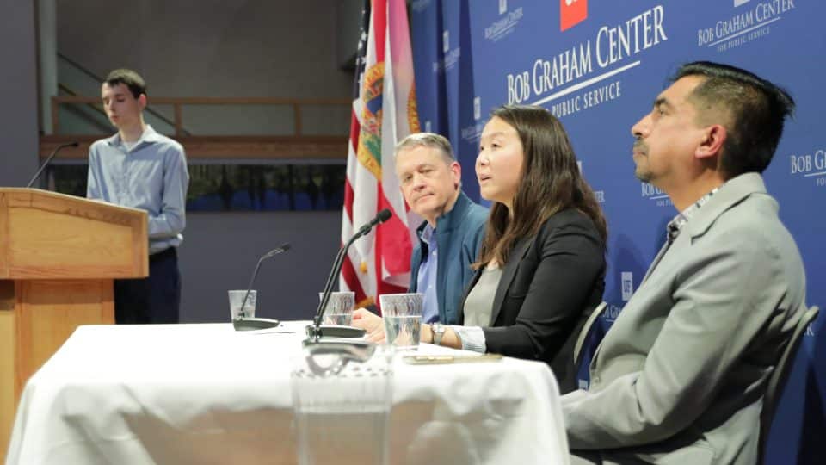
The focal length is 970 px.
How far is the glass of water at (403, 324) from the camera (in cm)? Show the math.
Edges: (401, 293), (401, 348)
True size across the line of sight ≈ 10.4 cm
Size in pixels = 348 − 293 = 55 px
Distance = focal length × true size / size in pixels = 970 × 10.4 / 55 = 183.4 cm
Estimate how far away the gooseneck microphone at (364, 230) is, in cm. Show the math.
Edges: (382, 209), (350, 338)
True size across the line of sight ≈ 29.0 cm
Size in pixels = √((382 − 350)² + (338 − 209)²) = 133 px
Distance = focal length × true size / size in pixels = 970 × 29.0 / 133 = 211.5 cm
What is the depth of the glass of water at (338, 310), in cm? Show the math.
Edges: (338, 291), (338, 325)
True size across the line of sight ≈ 8.1 cm
Size in pixels = 325 − 291 = 34 px
Distance = focal length × true size / size in pixels = 970 × 8.1 / 34 = 231.1 cm
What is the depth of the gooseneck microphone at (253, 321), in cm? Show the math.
Edges: (275, 248), (262, 329)
True size across the line of sight ≈ 20.8 cm
Size in pixels = √((275 − 262)² + (329 − 248)²) = 82 px
Distance = focal length × true size / size in pixels = 970 × 20.8 / 82 = 246.0 cm
